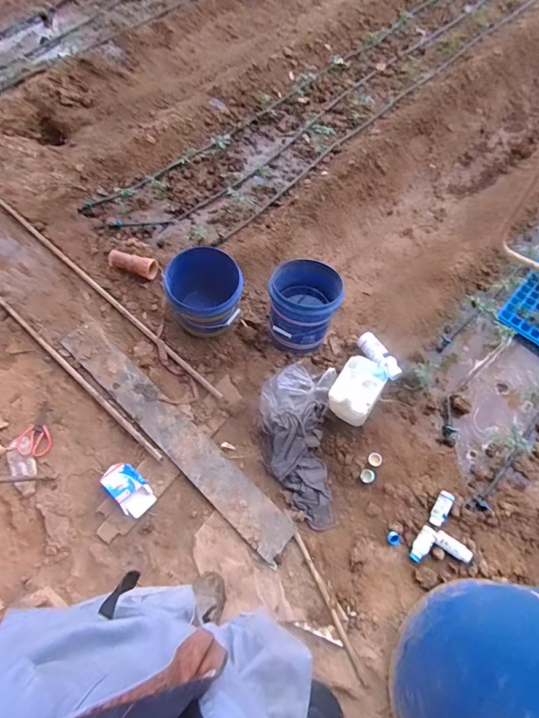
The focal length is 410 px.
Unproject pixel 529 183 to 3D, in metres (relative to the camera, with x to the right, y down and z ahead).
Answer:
(1.303, -0.882, 2.069)

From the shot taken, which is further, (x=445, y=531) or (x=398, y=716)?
(x=445, y=531)

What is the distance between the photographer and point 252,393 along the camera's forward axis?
5.226 ft

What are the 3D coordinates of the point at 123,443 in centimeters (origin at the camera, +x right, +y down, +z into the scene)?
(-51.8, 29.8, 145.9)

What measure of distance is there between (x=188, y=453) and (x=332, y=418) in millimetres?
525

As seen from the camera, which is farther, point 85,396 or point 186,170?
point 186,170

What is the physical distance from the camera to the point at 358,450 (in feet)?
4.75

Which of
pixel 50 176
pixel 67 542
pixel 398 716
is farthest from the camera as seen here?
pixel 50 176

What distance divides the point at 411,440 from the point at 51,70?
2.50 m

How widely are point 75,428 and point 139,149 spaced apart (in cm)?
134.1

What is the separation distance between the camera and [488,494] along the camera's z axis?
1.40 metres

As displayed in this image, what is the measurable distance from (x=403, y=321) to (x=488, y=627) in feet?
3.59

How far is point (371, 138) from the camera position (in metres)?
2.07

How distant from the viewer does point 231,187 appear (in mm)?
1983

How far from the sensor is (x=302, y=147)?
6.987 feet

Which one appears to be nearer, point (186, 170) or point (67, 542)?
point (67, 542)

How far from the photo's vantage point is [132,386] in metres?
1.54

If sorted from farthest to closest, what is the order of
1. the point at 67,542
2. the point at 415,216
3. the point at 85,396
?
the point at 415,216 > the point at 85,396 > the point at 67,542

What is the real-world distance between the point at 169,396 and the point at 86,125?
5.364 feet

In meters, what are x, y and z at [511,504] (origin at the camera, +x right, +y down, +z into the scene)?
(0.812, 0.488, 1.387)

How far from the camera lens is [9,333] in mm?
1576

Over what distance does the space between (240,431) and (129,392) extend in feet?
1.45

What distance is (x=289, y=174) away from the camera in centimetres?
203.7
